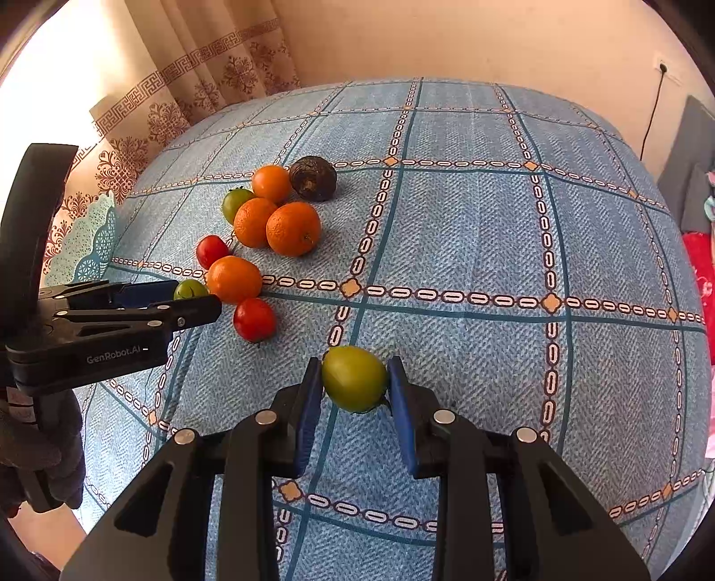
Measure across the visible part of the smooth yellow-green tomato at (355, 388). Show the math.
Physical size ~ 2.8 cm
Edge pixels: (355, 346), (355, 413)
Size in pixels = 413 - 346 = 67 px
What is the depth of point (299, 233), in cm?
17.3
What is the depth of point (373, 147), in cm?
24.0
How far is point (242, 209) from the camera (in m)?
0.184
